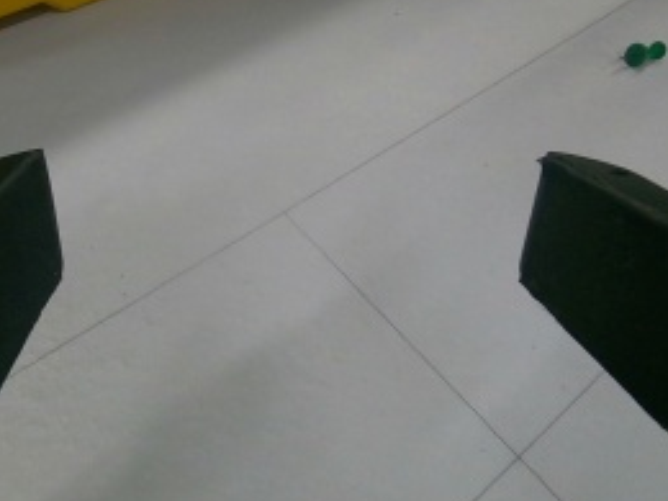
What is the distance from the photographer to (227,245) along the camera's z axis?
16.8cm

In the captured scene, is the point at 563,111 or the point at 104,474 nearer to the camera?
the point at 104,474

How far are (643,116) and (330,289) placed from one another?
142mm

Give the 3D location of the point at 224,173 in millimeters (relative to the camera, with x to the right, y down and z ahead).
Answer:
(-37, -26, 183)

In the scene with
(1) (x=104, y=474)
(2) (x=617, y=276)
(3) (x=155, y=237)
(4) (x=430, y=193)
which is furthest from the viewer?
(4) (x=430, y=193)

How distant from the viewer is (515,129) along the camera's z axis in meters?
0.210

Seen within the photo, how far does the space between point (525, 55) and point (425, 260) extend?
0.375ft

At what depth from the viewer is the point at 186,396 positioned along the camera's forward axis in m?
0.141

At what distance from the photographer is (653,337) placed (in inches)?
3.15

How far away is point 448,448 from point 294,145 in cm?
10.7

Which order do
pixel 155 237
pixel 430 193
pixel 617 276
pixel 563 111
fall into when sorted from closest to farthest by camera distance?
1. pixel 617 276
2. pixel 155 237
3. pixel 430 193
4. pixel 563 111

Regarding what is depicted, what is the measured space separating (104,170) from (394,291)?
0.335 ft

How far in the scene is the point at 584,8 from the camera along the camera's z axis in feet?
0.845

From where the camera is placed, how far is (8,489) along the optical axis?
4.82 inches

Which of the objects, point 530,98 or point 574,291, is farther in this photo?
point 530,98

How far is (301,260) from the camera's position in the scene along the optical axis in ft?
0.551

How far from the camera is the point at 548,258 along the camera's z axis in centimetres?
10.0

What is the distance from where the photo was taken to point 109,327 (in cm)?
14.8

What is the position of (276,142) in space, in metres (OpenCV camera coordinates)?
(-0.021, -0.038, 0.194)

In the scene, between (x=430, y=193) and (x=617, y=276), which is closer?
(x=617, y=276)

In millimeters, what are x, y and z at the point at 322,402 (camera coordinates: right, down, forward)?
(-4, 39, 145)

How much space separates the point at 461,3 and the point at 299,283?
0.161 m
